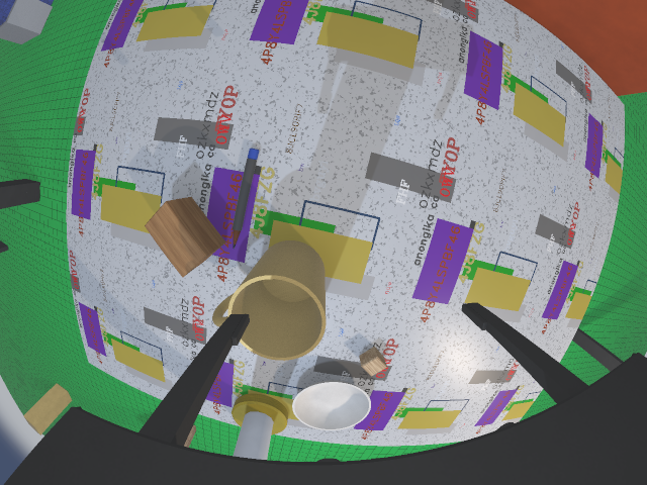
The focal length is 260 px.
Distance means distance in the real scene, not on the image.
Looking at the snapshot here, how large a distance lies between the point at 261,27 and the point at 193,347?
430 millimetres

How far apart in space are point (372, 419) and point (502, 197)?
0.39 meters

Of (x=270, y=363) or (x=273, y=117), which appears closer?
(x=273, y=117)

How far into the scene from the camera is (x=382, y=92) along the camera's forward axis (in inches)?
9.99

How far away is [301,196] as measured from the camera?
0.28 metres

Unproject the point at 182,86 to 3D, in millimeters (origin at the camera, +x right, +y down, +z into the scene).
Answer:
(-170, -188, 248)

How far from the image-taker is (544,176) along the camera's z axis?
0.891 feet

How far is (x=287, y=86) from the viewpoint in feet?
0.83

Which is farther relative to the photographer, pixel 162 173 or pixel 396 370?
pixel 396 370

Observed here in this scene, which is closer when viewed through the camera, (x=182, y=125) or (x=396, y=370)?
(x=182, y=125)

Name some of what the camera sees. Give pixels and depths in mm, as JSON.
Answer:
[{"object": "block", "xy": [184, 233], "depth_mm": 231}, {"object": "marker", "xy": [244, 193], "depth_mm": 269}, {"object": "mug", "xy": [281, 302], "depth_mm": 299}, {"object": "bowl", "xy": [332, 405], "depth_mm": 349}]

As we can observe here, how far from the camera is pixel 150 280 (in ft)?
1.00

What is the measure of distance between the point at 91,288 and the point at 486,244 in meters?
0.59

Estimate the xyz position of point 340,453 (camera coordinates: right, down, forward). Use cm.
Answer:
(10.0, 126.0, 122.7)

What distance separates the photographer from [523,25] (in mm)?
216

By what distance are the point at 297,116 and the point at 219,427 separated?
162.0 centimetres

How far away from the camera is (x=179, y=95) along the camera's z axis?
25.1 centimetres

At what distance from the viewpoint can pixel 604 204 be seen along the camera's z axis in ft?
0.91
